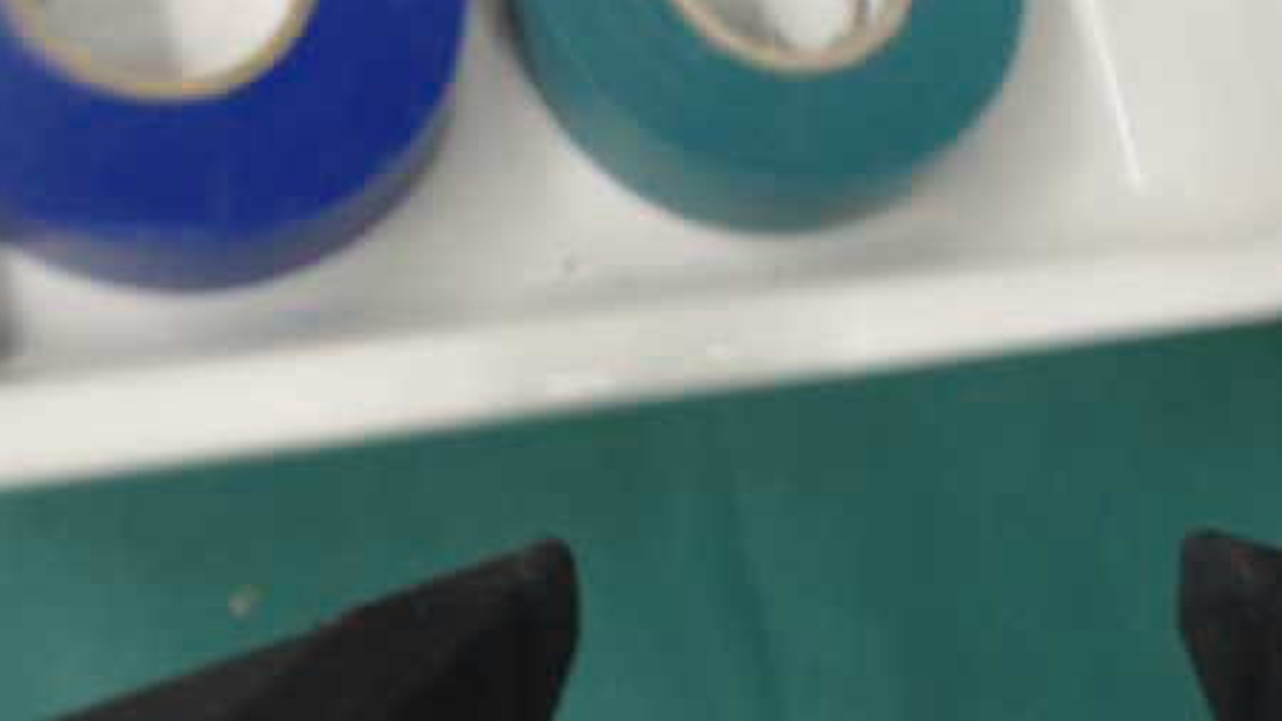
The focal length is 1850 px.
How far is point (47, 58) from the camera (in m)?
0.224
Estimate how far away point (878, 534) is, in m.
0.263
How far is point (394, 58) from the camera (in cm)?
23.6
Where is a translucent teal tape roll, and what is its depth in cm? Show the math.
Position in the image: (727, 121)
Edge pixels: (519, 19), (1021, 19)
Size in the image = 1021 - 519 = 502 px
Physical size: about 7.0 cm
Depth = focal length * physical size / size in the image = 1850 * 7.0 / 502 = 25.8 cm
